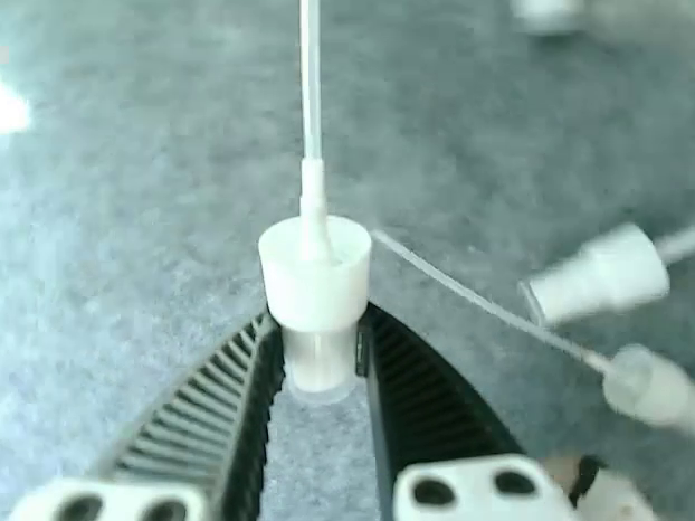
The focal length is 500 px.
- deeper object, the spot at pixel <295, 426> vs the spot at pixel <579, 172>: spot at pixel <295, 426>
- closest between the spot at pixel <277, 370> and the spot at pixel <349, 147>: spot at pixel <277, 370>
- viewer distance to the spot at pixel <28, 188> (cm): 17.7
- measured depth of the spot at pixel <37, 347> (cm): 20.0
